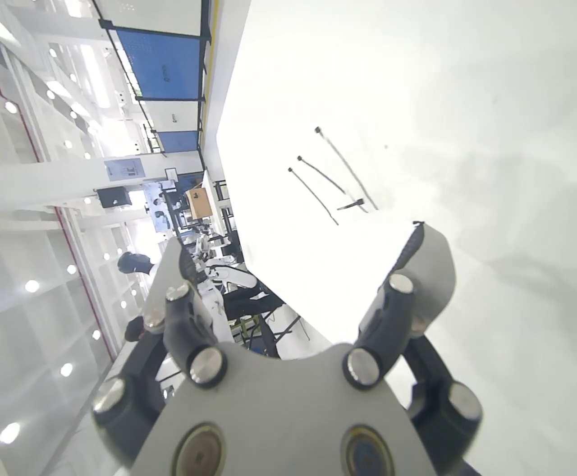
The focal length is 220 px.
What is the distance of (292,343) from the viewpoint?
288.9 cm

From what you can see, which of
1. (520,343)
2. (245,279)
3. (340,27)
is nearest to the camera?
(520,343)

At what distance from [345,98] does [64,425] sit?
249.70 inches

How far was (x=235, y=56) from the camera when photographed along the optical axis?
6.220 ft

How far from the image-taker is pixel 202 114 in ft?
12.567

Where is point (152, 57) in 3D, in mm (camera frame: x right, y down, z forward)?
(-1764, -2129, 2517)

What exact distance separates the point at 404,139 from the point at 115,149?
20.705 feet

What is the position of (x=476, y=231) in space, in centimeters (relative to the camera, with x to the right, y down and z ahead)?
(12.1, 0.3, 13.4)

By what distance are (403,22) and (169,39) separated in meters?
3.368

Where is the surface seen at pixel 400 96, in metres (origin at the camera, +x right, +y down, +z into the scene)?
(0.084, -0.101, 0.157)

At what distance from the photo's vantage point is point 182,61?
266.0 centimetres

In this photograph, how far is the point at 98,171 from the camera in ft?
14.156

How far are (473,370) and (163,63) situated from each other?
382.0 cm

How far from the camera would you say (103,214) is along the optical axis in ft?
16.058

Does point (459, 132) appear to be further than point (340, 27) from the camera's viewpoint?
No

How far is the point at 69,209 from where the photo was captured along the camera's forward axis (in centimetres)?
460.1

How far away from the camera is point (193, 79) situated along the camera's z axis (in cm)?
299.3

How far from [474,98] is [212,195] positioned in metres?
1.837

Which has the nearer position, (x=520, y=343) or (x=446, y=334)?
(x=520, y=343)

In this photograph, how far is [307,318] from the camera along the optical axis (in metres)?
0.434

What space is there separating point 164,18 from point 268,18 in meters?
2.951

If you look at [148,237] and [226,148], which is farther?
[148,237]

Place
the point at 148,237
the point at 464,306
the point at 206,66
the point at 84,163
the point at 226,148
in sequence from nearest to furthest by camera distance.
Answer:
the point at 464,306 → the point at 226,148 → the point at 206,66 → the point at 84,163 → the point at 148,237
